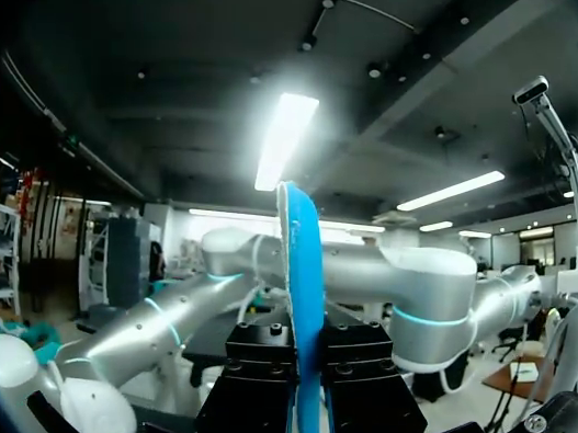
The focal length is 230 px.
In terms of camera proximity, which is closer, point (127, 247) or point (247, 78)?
point (127, 247)

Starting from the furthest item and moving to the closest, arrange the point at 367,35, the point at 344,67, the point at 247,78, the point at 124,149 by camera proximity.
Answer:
the point at 124,149, the point at 247,78, the point at 344,67, the point at 367,35

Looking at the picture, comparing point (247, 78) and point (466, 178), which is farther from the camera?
point (466, 178)

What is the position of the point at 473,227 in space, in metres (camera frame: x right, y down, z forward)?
(4.974, 0.274, 4.843)

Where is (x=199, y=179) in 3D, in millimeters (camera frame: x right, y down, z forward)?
(-2107, -869, 5095)

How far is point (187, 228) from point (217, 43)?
180.58 inches

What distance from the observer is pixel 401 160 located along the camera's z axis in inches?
123.29

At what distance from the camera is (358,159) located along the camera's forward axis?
11.061 ft

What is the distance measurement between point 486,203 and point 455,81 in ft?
13.696

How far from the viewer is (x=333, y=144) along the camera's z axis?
3227 mm

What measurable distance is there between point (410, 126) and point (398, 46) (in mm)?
1291

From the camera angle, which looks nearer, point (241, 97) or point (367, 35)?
point (367, 35)

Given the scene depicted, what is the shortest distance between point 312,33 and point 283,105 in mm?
771

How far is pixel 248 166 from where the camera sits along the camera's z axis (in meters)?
4.255

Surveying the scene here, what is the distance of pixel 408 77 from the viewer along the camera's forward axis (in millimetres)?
1577

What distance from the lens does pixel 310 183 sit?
4.291m

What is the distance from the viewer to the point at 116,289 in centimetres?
141.3

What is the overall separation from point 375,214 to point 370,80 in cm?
377.4

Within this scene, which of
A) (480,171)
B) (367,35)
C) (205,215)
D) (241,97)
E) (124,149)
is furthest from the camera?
(205,215)

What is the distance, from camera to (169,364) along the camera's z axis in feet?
3.534

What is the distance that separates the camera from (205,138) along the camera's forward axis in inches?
135.59

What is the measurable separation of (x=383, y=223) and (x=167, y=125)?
504.0 centimetres

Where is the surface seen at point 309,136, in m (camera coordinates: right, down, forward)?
(0.282, -1.135, 3.145)
